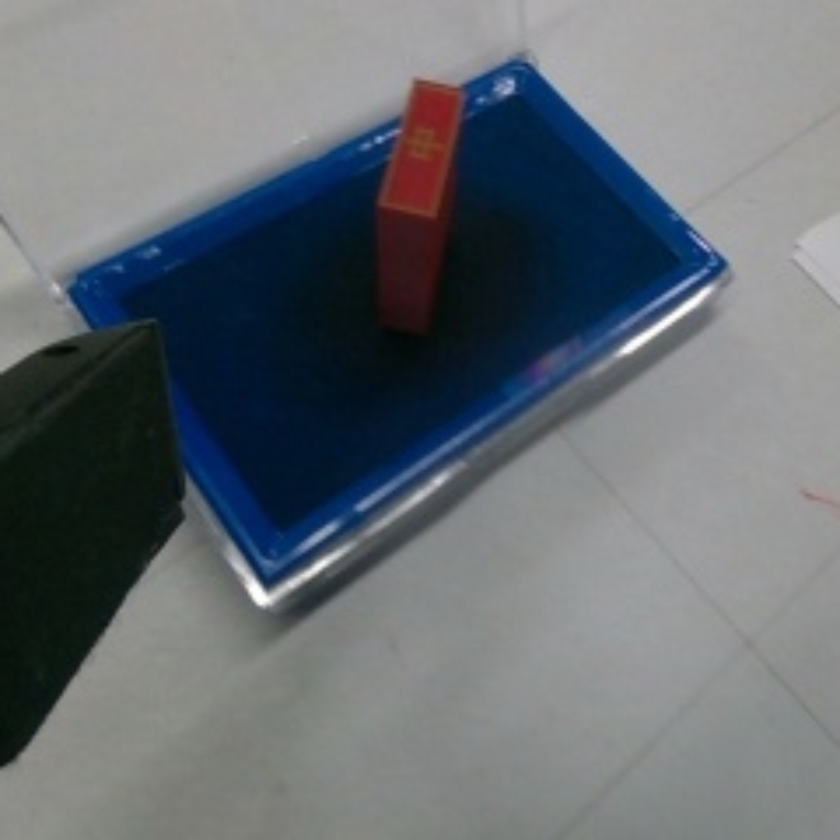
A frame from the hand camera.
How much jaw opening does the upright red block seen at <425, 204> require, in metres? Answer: 0.013 metres
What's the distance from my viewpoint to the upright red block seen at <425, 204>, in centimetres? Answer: 13.7 centimetres
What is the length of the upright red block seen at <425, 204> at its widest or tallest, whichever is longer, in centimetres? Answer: 5.0 centimetres
